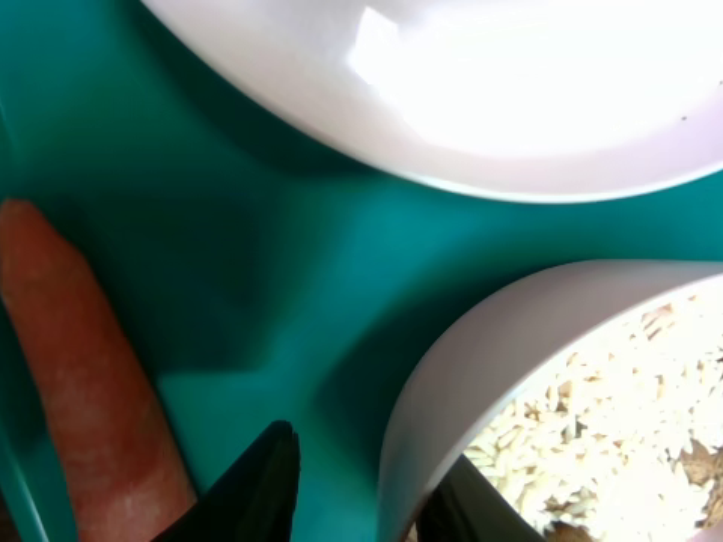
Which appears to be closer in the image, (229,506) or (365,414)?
(229,506)

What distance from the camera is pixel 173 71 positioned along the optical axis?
0.092 m

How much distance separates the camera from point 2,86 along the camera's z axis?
8.7cm

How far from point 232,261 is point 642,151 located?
85 mm

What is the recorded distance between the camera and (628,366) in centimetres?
10.8

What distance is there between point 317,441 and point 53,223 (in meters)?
0.074

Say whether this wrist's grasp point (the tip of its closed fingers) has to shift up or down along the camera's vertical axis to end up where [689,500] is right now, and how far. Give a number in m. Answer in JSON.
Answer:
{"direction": "down", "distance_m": 0.021}

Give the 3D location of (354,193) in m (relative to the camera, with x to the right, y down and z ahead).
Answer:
(-0.001, -0.016, 0.103)

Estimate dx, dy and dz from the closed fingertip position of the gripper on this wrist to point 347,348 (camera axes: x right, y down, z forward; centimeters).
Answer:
(-0.1, -1.6, 1.7)

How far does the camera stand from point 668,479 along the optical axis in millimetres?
115

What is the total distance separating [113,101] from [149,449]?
67 mm

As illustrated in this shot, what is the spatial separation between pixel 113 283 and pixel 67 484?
0.130 feet

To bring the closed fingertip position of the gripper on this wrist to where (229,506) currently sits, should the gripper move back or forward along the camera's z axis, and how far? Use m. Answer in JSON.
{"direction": "back", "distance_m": 0.034}

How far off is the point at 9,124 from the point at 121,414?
0.058 meters

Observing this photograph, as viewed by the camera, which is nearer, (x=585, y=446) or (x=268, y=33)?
(x=268, y=33)

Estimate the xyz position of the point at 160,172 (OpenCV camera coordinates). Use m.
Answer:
(-0.040, -0.019, 0.096)

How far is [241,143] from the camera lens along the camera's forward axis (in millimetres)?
97

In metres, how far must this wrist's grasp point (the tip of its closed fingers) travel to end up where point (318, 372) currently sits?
0.022

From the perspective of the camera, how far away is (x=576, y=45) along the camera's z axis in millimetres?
96

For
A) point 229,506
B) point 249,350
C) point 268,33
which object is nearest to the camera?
point 229,506

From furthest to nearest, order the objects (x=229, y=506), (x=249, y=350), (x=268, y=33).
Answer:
1. (x=249, y=350)
2. (x=268, y=33)
3. (x=229, y=506)

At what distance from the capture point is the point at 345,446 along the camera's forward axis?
119 millimetres

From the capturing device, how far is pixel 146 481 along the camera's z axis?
0.304 ft

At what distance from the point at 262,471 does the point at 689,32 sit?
11.6 cm

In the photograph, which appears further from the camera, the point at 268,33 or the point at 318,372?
the point at 318,372

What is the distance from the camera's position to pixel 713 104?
0.100 metres

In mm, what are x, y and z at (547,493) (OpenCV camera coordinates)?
(42, 50, 110)
